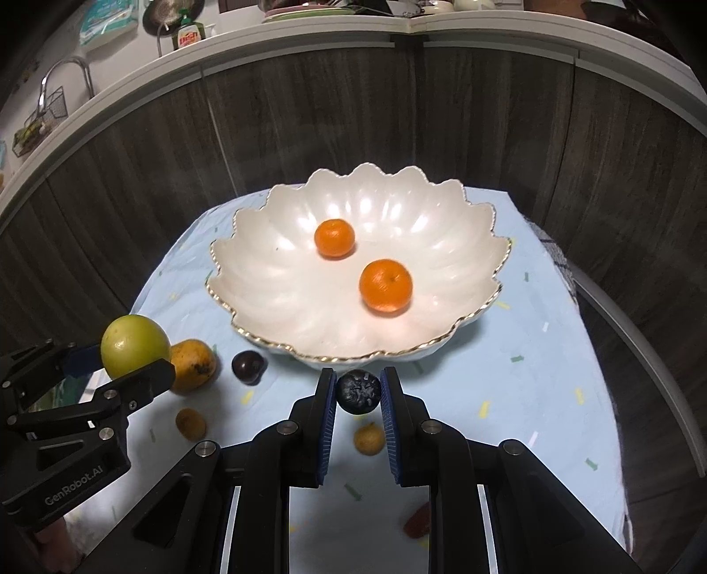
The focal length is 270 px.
the point at <540, 216> observed depth (metres) = 0.367
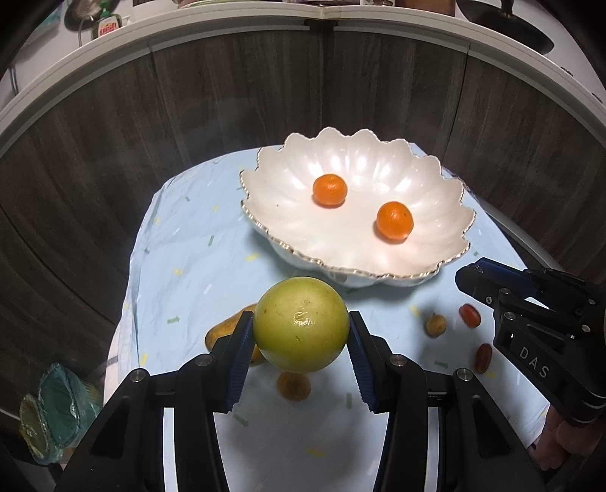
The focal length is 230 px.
the point at <122, 341> observed depth (metres) = 0.190
